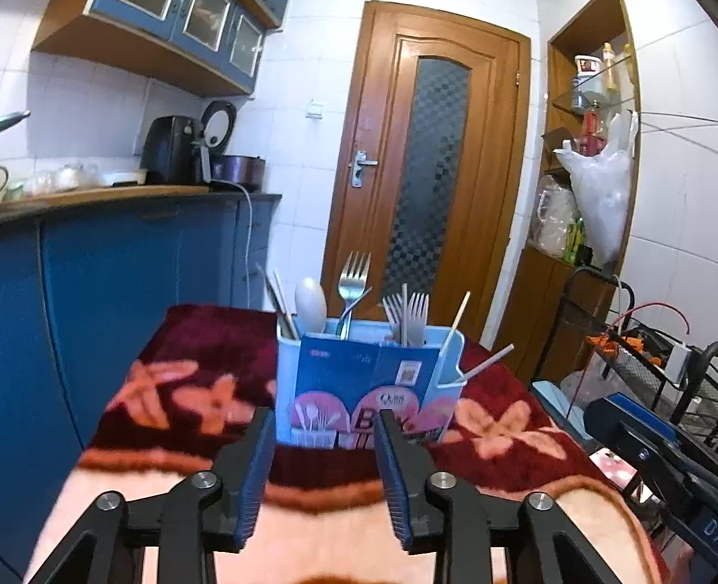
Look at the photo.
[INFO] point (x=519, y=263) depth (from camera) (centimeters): 139
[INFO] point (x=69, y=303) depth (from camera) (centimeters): 47
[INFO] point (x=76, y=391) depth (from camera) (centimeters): 50
